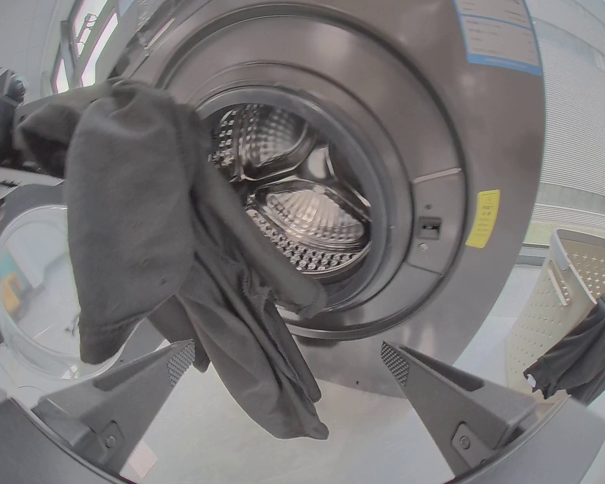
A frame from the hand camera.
### How far does point x=207, y=87 lie from the point of view of this shot? Reply in plain English.
It's 169 mm away.

### Let me check the distance from point x=329, y=283 to point x=357, y=323. Reply in plain English.
Close to 79 mm.

### Estimate how far from the lens point x=361, y=167 is. Reply in plain English.
164 mm from the camera.

### How far away does point x=357, y=323 sit from the point where this was shot? Reply in plain English.
Depth: 281 mm.

### Judging from the image, how far is point x=207, y=87 from point x=222, y=81? Reply in plain English.
Just about 23 mm.

